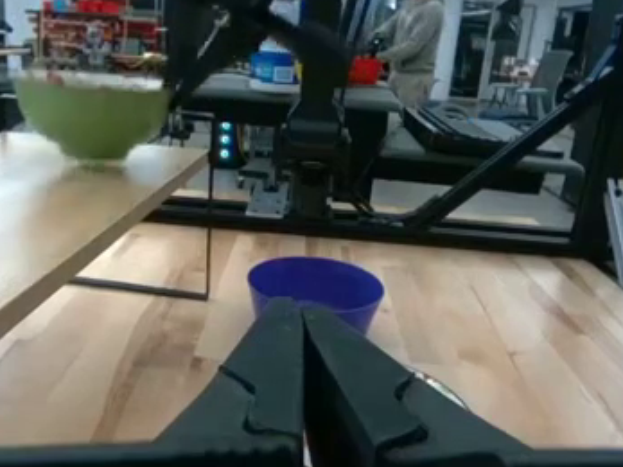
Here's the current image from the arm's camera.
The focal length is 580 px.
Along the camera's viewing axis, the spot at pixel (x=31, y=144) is 0.450 m out.
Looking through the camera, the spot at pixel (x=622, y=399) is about 0.492 m away.
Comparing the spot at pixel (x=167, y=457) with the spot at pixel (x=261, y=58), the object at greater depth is the spot at pixel (x=261, y=58).
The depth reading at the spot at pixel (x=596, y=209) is 0.803 m.
